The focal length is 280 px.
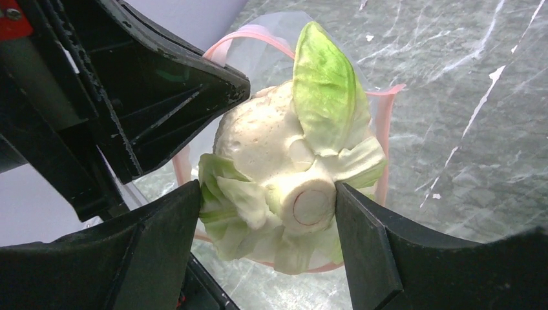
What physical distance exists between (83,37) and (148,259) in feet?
0.249

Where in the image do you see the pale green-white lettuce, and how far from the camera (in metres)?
(278, 155), 0.141 metres

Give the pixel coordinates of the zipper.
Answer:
(382, 143)

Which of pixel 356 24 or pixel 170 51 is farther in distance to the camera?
pixel 356 24

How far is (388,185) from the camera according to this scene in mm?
340

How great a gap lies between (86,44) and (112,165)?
51 millimetres

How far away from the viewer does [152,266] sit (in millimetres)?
92

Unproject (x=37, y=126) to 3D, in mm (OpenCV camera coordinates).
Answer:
(-74, -8, 85)

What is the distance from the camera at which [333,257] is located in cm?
16.4

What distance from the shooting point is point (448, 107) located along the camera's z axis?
34.0 centimetres

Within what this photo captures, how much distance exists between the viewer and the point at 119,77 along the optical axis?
0.355 ft

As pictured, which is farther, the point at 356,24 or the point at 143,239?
the point at 356,24

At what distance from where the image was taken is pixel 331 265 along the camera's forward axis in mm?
170

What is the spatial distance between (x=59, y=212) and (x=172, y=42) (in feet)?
1.963

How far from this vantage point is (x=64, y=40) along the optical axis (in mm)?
87

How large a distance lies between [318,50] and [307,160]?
5.8 cm

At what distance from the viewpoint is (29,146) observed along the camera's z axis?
0.086 m

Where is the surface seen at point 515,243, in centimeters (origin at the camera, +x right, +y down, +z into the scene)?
(3.4, 1.3, 4.0)

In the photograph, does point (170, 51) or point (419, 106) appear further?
point (419, 106)
